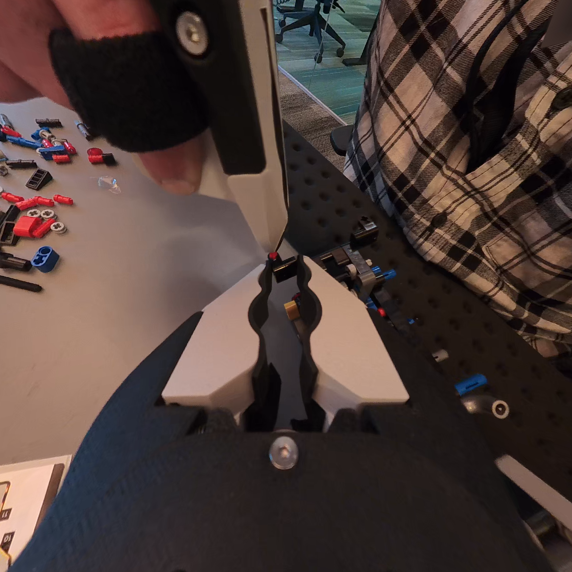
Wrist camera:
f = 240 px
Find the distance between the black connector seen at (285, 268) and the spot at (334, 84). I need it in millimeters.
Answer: Looks like 2669 mm.
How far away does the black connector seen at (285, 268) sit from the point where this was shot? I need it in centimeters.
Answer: Close to 14.6 cm.
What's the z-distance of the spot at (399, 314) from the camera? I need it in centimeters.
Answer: 13.5 cm.
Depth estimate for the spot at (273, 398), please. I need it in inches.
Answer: Depth: 5.9 in.
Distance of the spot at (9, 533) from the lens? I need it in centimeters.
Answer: I'd say 10.1 cm.
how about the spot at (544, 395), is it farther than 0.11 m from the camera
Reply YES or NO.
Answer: YES
